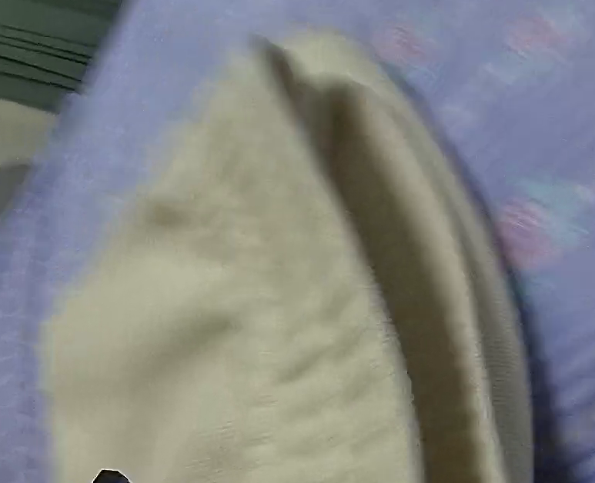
what is distance of pixel column 553, row 29 to the camera
Measure in centimetres. Just the number. 10.6
Distance of pixel column 541, row 181 from the lens? Measure in centimetres. Just the number. 10.0
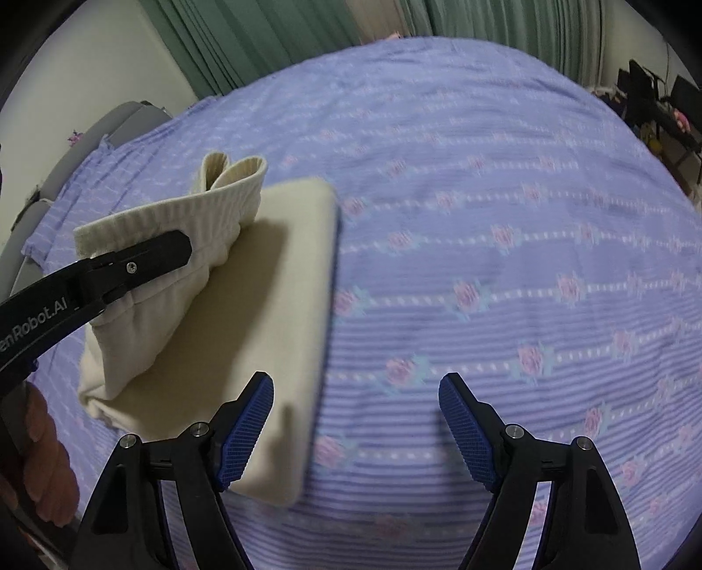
what is distance of pixel column 453, row 479 to the camera
Measure in centimetres. Just the number. 12.3
Distance of pixel column 166, row 231 from the lens? Measure in centimetres. Just the number. 10.4
